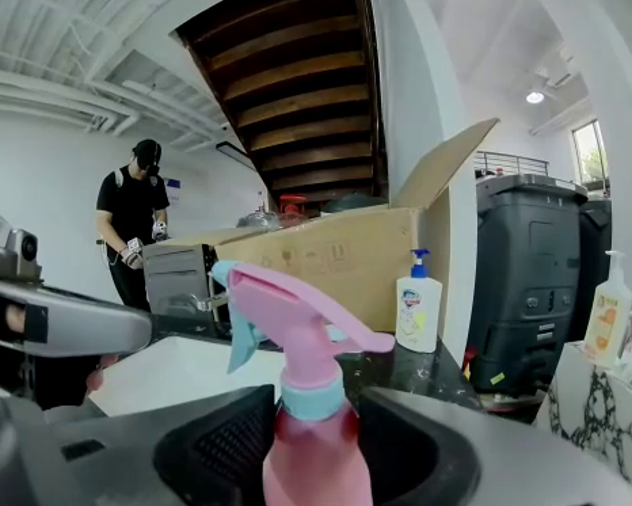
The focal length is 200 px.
Question: the depth at pixel (389, 181)? A rough figure will do.
Answer: About 214 centimeters.

Question: Of the two, pixel (271, 251) and pixel (453, 305), which one is farther back?
Answer: Pixel (453, 305).

Question: How far does the camera sit from pixel (472, 266)? A rough figure will do.
Answer: About 55 centimeters.

Question: Looking at this photo, what's the depth of pixel (337, 451)? A rough figure will do.
Answer: About 7 centimeters.

Question: Which sits closer to the camera, pixel (430, 172) or pixel (445, 292), in this frame?
Answer: Pixel (430, 172).

